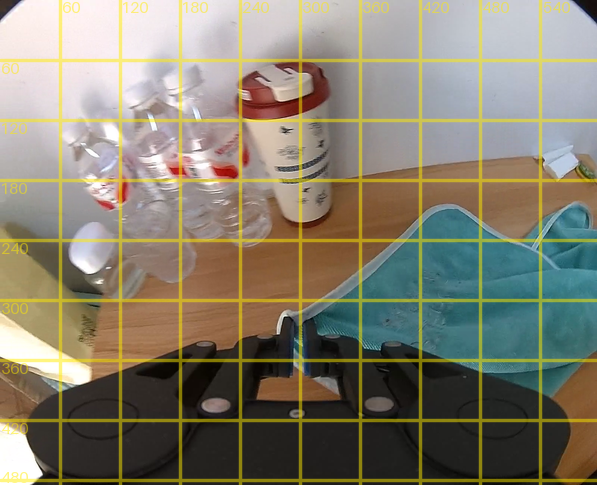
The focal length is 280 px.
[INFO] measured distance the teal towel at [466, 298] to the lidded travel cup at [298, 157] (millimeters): 219
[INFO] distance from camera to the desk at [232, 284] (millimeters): 325
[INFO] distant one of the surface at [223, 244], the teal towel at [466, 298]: surface at [223, 244]
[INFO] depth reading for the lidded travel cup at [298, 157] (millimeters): 251
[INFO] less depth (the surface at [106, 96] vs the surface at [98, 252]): surface at [106, 96]
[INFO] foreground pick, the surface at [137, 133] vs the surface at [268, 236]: surface at [137, 133]
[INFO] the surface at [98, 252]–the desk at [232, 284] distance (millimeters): 170
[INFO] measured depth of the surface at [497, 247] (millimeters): 271
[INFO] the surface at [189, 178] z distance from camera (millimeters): 257
